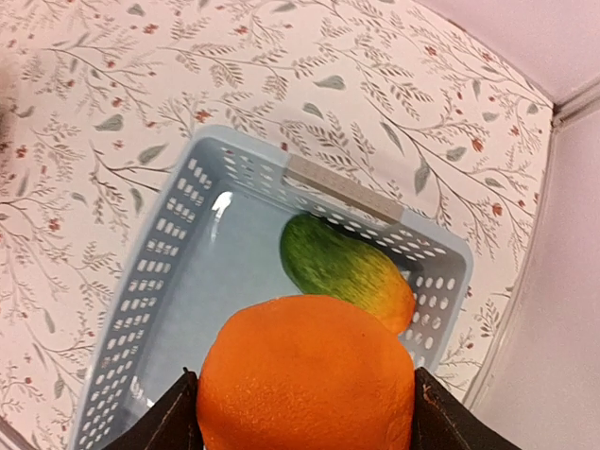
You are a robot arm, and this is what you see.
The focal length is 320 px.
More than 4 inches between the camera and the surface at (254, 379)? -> No.
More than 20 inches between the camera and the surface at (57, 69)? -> No.
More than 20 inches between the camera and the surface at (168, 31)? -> No.
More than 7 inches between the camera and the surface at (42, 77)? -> Yes.
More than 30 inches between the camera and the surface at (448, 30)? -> No.
